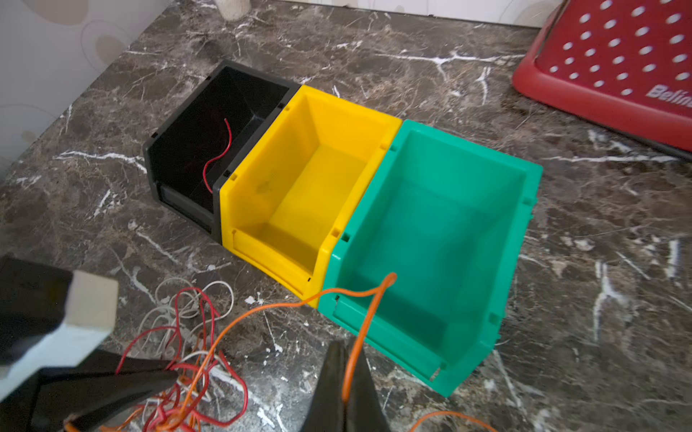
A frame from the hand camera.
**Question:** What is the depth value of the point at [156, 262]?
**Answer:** 11.5 in

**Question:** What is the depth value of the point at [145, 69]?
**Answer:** 17.9 in

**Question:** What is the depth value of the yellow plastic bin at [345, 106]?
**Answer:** 9.8 in

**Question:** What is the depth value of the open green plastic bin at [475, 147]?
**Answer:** 8.2 in

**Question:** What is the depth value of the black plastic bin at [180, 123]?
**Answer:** 10.9 in

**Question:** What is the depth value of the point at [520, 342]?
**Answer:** 8.5 in

